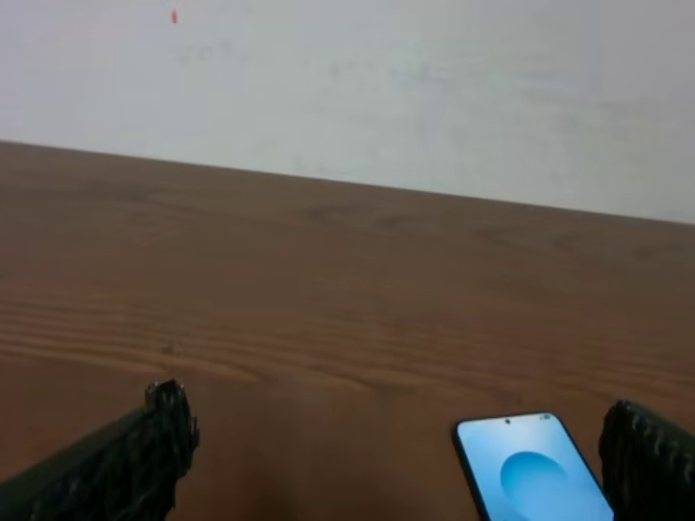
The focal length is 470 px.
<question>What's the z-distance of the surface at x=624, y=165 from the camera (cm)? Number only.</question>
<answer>58.3</answer>
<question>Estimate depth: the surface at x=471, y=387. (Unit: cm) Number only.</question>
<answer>32.8</answer>
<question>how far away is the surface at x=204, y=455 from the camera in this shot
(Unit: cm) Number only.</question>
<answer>27.1</answer>
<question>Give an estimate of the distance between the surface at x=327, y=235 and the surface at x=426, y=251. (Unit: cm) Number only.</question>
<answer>10.4</answer>
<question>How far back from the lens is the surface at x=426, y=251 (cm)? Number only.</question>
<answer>48.6</answer>
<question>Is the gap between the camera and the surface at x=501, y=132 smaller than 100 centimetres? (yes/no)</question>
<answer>Yes</answer>
